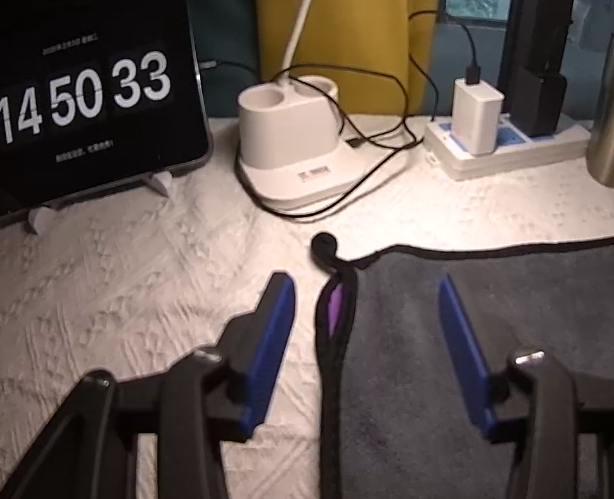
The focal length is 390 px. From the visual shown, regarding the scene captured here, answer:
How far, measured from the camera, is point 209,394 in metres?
0.080

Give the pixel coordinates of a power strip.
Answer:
[500,152]

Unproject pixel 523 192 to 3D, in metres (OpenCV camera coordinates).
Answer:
(0.196, -0.047, 0.313)

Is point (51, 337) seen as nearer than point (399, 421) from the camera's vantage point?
No

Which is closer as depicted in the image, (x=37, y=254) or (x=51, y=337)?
(x=51, y=337)

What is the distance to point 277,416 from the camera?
0.659 feet

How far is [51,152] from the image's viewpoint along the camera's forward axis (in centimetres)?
30.4

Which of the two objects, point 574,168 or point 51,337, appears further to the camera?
point 574,168

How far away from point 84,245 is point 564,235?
0.404m

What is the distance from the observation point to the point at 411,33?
313 millimetres

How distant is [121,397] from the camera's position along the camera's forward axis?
79mm

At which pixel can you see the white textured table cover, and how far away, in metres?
(82, 304), 0.253 metres

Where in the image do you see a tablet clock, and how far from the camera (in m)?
[88,101], 0.303 m

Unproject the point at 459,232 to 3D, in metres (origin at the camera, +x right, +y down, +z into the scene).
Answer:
(0.118, -0.012, 0.287)

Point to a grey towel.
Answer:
(531, 340)

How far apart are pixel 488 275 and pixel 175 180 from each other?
28.3 centimetres

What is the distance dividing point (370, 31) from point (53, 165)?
32.3 centimetres

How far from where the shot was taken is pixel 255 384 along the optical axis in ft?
0.272

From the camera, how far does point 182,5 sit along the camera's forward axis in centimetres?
30.3

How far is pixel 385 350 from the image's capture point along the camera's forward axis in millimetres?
209

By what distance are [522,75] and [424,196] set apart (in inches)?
6.64
